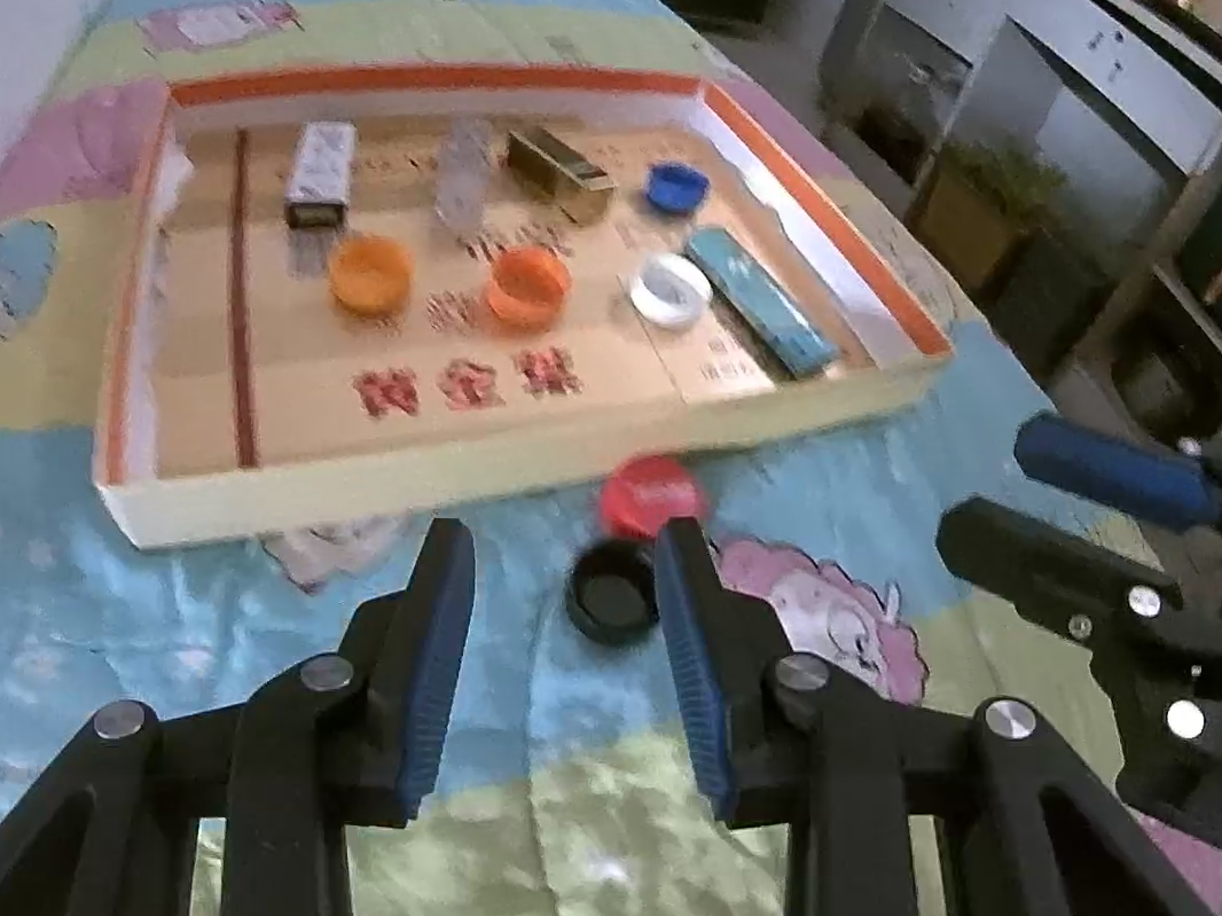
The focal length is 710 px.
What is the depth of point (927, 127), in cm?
142.1
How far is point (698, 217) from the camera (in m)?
0.331
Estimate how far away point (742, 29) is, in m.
2.263
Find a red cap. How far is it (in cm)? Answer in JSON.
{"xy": [650, 488], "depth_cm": 20.5}
